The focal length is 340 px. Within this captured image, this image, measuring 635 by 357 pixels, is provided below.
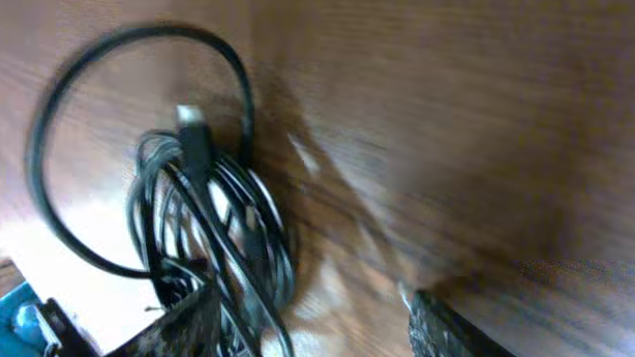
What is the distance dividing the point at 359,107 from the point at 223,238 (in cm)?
6.3

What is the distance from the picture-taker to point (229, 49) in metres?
0.12

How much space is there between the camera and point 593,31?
2.39 inches

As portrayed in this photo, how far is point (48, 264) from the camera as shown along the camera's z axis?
0.43 metres

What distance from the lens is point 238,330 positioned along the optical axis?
0.409 feet

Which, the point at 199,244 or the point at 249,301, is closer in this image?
the point at 249,301

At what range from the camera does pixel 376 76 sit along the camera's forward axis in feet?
0.29

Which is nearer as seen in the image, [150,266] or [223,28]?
[223,28]

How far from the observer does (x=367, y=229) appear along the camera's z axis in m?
0.10

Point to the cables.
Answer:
[208, 222]

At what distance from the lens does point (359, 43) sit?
8.9cm

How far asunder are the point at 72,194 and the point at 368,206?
28.9 centimetres

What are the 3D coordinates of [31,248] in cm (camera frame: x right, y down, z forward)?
(-40.5, 10.0, 47.0)

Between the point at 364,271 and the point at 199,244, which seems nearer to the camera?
the point at 364,271

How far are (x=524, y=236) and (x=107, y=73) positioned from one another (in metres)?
0.21

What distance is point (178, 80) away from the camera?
0.474 ft

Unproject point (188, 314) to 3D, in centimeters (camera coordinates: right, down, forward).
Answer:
(-2.8, 3.0, 7.3)

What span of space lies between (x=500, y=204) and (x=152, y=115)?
0.515 feet
